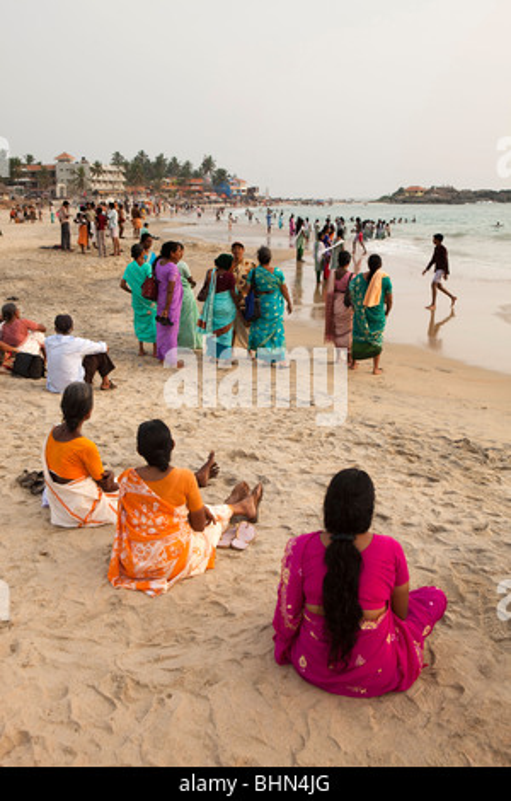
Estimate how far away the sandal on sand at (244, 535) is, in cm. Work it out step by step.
Edges: (243, 520), (243, 550)
Actual size ≈ 18.5 cm
Size in pixels = 550 − 520 = 30 px
Focal length ≈ 580 px
Distance from the camera = focal length × actual size / size in pixels = 580 × 18.5 / 30 = 357.7 cm
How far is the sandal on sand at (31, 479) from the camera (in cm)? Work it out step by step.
Edges: (16, 481), (44, 481)
Actual size ≈ 20.3 cm
Size in pixels = 44 − 16 = 28 px
Distance from the camera = focal length × actual size / size in pixels = 580 × 20.3 / 28 = 420.5 cm
